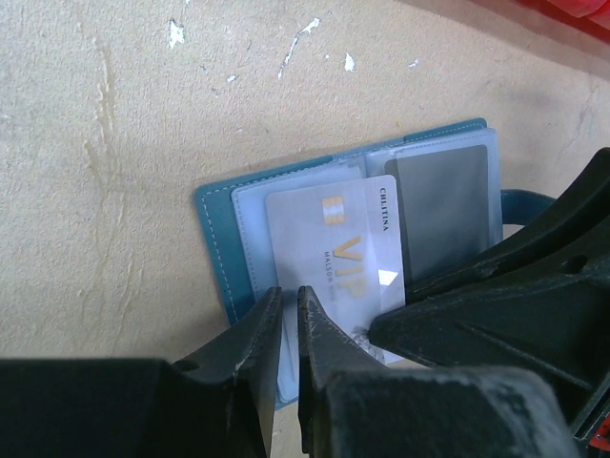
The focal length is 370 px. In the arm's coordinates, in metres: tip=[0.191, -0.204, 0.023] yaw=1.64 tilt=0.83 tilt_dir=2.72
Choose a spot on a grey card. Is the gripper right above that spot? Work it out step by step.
Grey card: at (443, 186)
Spot straight below the gripper: (277, 287)
Error right in the picture ≈ 0.078 m
Error up in the picture ≈ 0.044 m
Picture right, in the arm's axes = (cos(yaw), sin(yaw)) = (cos(1.64), sin(1.64)) = (-0.069, 0.998)
Picture up, in the arm's axes = (-sin(yaw), cos(yaw)) = (-0.998, -0.069)
Move = error right × picture right + error up × picture up = 0.078 × (-0.069, 0.998) + 0.044 × (-0.998, -0.069) = (-0.049, 0.075) m
Goal = tip + move = (0.191, -0.204) + (-0.049, 0.075) = (0.142, -0.129) m
Length of the move = √((-0.049)² + 0.075²) = 0.090 m
Lined up (within 0.02 m)? 0.090 ≥ 0.02, so no
